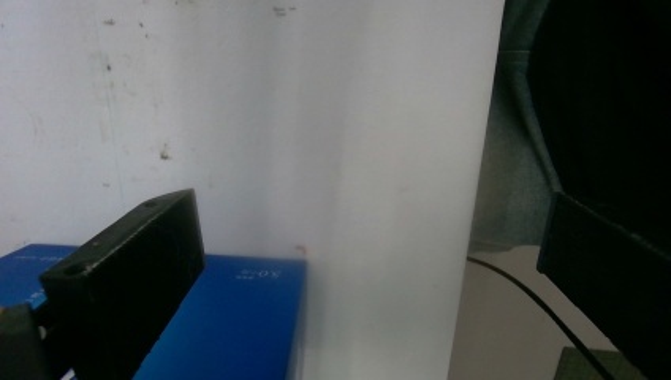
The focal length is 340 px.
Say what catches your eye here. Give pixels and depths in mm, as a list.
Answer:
- box (230, 315): 228 mm

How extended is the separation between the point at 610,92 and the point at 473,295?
0.900 m

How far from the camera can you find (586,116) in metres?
0.318

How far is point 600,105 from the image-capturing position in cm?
30.8

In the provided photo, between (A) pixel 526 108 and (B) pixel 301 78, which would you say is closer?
(B) pixel 301 78

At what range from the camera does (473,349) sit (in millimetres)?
1143

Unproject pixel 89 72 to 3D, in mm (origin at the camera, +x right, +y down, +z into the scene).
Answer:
(-188, -90, 260)

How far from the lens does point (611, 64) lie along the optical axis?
29.5 cm

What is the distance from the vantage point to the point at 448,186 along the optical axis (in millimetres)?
285

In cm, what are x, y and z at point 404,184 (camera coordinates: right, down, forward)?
(5.7, -0.5, 28.4)

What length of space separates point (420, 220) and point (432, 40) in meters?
0.143

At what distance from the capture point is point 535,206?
37.1cm

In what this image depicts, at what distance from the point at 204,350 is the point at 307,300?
0.126m

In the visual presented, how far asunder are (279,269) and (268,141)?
105 mm

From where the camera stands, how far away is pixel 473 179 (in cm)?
28.3

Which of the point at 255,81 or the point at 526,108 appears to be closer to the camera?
the point at 255,81

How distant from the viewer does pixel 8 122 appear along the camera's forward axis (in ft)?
0.887

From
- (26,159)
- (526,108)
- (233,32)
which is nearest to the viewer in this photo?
(233,32)
